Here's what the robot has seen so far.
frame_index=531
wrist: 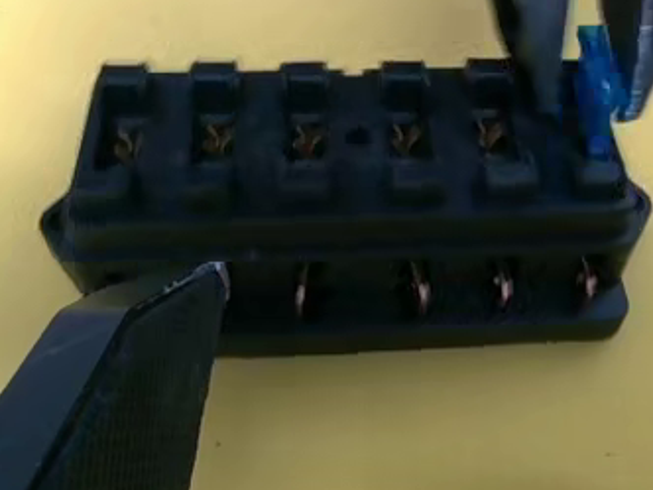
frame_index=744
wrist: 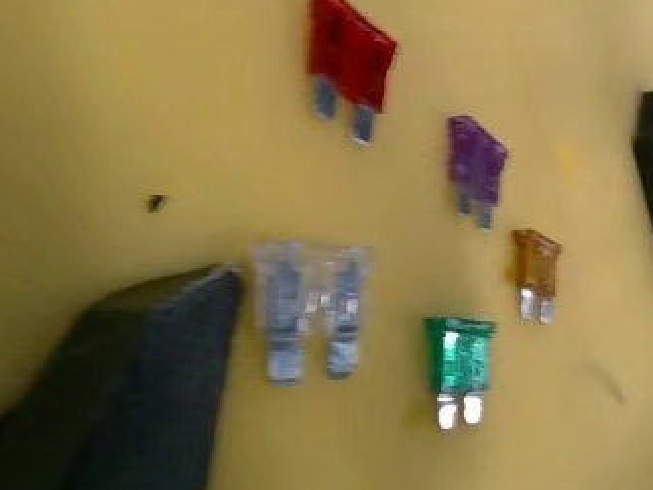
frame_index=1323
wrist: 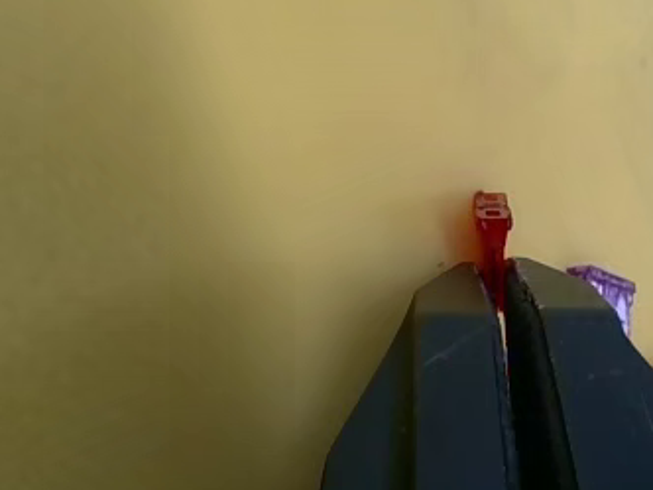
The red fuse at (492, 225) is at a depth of 10.5 centimeters.
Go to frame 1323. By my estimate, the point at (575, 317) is 8.0 centimeters from the camera.
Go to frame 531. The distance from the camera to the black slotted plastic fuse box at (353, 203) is 12.5 centimeters.
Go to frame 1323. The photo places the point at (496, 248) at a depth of 10.6 centimeters.
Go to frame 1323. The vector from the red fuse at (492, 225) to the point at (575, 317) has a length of 2.8 centimeters.
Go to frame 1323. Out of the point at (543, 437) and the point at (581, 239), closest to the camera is the point at (543, 437).
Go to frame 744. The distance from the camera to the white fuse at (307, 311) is 11.1 centimeters.
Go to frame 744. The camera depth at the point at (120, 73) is 9.3 centimeters.
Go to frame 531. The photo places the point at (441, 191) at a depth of 12.3 centimeters.
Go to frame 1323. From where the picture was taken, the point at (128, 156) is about 7.6 centimeters away.
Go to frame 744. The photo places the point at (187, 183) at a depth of 9.8 centimeters.
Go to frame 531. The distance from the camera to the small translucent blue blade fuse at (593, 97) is 12.5 centimeters.
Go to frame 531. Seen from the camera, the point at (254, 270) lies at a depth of 13.0 centimeters.
